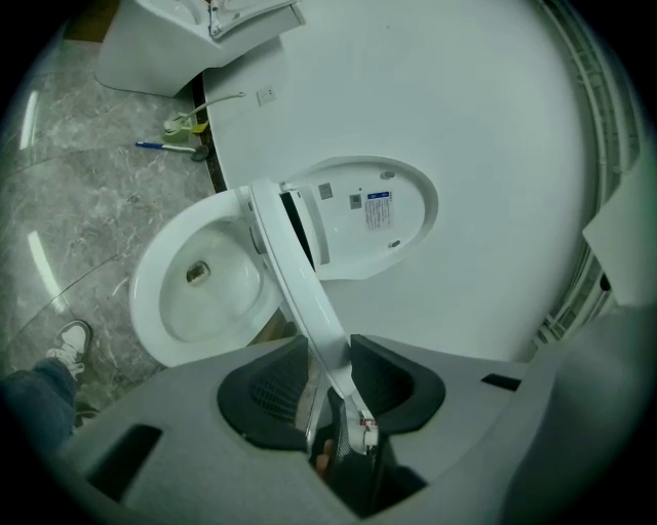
distance from the bowl at pixel 195,282 to point 364,224 is roughly 0.640 m
From the lens, the bowl at pixel 195,282 is about 0.438 m away.
The distance of point 235,289 from point 451,266 is about 0.918 m.
The picture puts point 260,143 at a depth of 0.550 m.
By my estimate, point 235,289 is 0.469 m from the camera.
